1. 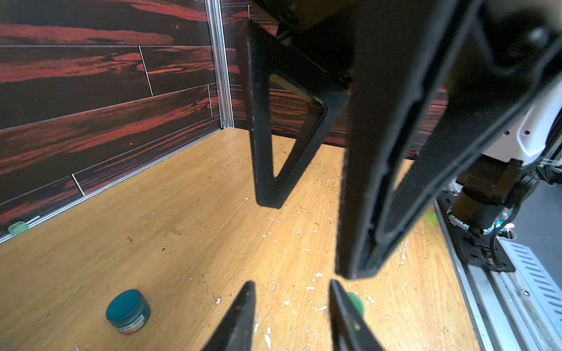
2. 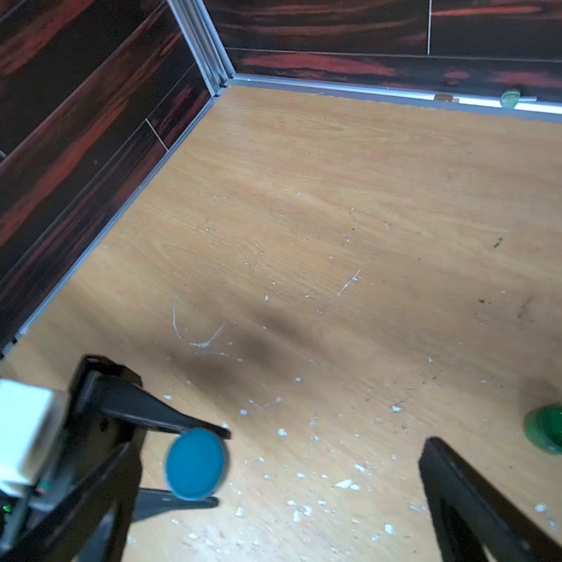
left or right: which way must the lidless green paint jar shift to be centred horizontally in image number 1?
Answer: right
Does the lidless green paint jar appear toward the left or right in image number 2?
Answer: right
